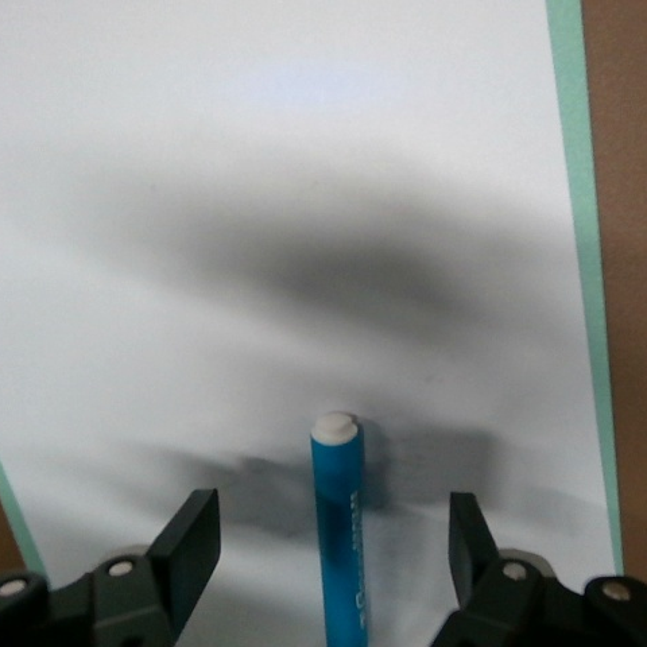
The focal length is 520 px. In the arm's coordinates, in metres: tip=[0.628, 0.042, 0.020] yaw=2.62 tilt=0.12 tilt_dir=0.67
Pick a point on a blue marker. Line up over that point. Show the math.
Blue marker: pixel (340, 527)
Going straight down, the gripper lands at: (340, 502)
Error right in the picture ≈ -0.001 m
Error up in the picture ≈ -0.010 m
Picture right, in the arm's axes = (cos(yaw), sin(yaw)) = (cos(2.62), sin(2.62)) = (-0.867, 0.498)
Picture up, in the arm's axes = (-sin(yaw), cos(yaw)) = (-0.498, -0.867)
Move = error right × picture right + error up × picture up = -0.001 × (-0.867, 0.498) + (-0.010) × (-0.498, -0.867) = (0.006, 0.008) m
New position = tip + move = (0.628, 0.042) + (0.006, 0.008) = (0.634, 0.050) m
Length of the move = √(0.006² + 0.008²) = 0.010 m
Already lined up (within 0.02 m)? 0.010 < 0.02, so yes
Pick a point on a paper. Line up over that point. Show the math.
Paper: pixel (275, 204)
Going straight down, the gripper lands at: (340, 502)
Error right in the picture ≈ -0.019 m
Error up in the picture ≈ 0.095 m
Picture right, in the arm's axes = (cos(yaw), sin(yaw)) = (cos(2.62), sin(2.62)) = (-0.867, 0.498)
Picture up, in the arm's axes = (-sin(yaw), cos(yaw)) = (-0.498, -0.867)
Move = error right × picture right + error up × picture up = -0.019 × (-0.867, 0.498) + 0.095 × (-0.498, -0.867) = (-0.031, -0.092) m
New position = tip + move = (0.628, 0.042) + (-0.031, -0.092) = (0.597, -0.050) m
Length of the move = √((-0.031)² + (-0.092)²) = 0.097 m
Already lined up (within 0.02 m)? 0.097 ≥ 0.02, so no
